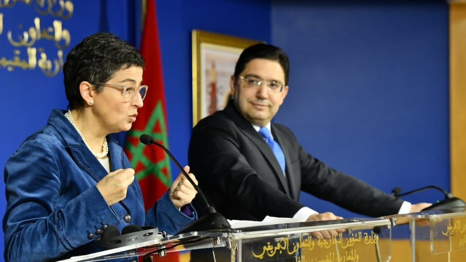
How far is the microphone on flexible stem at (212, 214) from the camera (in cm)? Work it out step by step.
Endpoints: (140, 135), (220, 230)
Physical size ≈ 25.5 cm
Size in the image = √((220 - 140)² + (230 - 135)²) = 124 px
Focal length ≈ 1150 px
Distance from the camera = focal length · physical size / size in the image = 1150 · 25.5 / 124 = 236.5 cm
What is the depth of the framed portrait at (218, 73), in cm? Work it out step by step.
Endpoints: (193, 29), (193, 126)
Physical size ≈ 35.6 cm
Size in the image = 126 - 29 = 97 px
Distance from the camera = focal length · physical size / size in the image = 1150 · 35.6 / 97 = 422.1 cm
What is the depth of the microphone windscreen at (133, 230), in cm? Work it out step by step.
Endpoints: (121, 233), (142, 228)
Physical size ≈ 4.5 cm
Size in the image = √((142 - 121)² + (233 - 228)²) = 22 px
Distance from the camera = focal length · physical size / size in the image = 1150 · 4.5 / 22 = 235.2 cm
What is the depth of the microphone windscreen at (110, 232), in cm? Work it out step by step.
Endpoints: (101, 235), (119, 231)
Physical size ≈ 3.9 cm
Size in the image = √((119 - 101)² + (235 - 231)²) = 18 px
Distance from the camera = focal length · physical size / size in the image = 1150 · 3.9 / 18 = 249.2 cm
